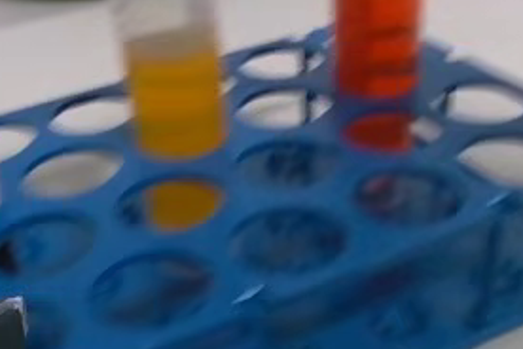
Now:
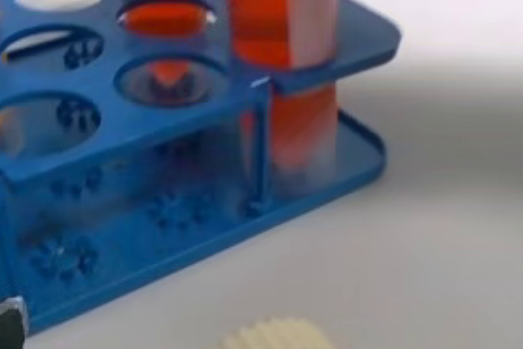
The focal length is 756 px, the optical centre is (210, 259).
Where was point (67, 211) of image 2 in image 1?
[290, 317]
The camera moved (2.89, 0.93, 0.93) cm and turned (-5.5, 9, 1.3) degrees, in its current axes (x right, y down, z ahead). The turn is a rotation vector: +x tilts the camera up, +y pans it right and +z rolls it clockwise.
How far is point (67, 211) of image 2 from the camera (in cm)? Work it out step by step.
Match in image 1: (290, 317)
Lens distortion: small
Corrected for the turn = (290, 317) rotated by (5.5, -9, -1.3) degrees = (171, 244)
Shift in x = 171 − 67 = 104 px
Pixels from centre = 171 − 210 = -39 px
Depth = (focal length × move right − pixels from centre × move ahead) ÷ shift = (756 × 2.89 − (-39) × 0.93) ÷ 104 = (2184.84 − (-36.27)) ÷ 104 = 2221.11 ÷ 104 = 21.4 cm
